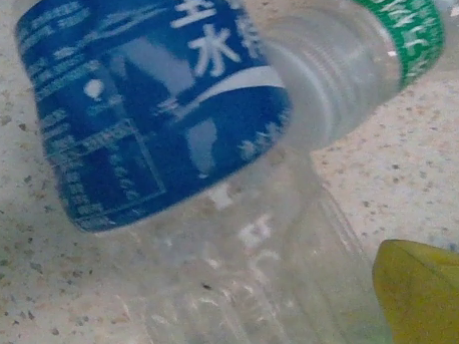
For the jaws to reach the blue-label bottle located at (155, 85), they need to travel 0.5 cm left, 4.4 cm up and 0.0 cm forward.
